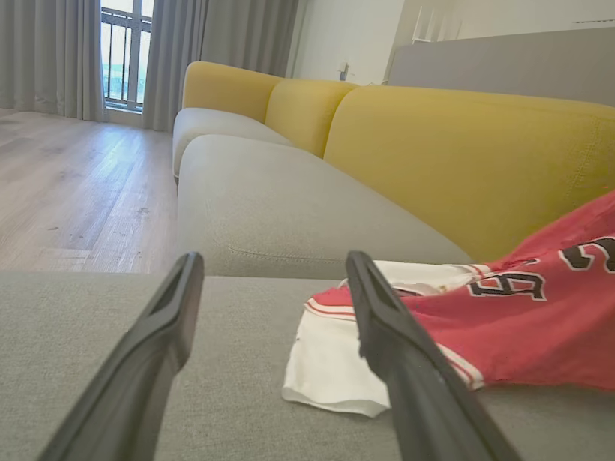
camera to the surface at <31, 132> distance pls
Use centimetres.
About 225 centimeters.
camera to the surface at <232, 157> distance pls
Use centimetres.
About 106 centimeters.
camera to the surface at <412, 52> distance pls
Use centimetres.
About 168 centimeters.
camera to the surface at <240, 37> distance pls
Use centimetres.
About 323 centimeters.
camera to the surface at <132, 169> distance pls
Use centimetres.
About 195 centimeters.
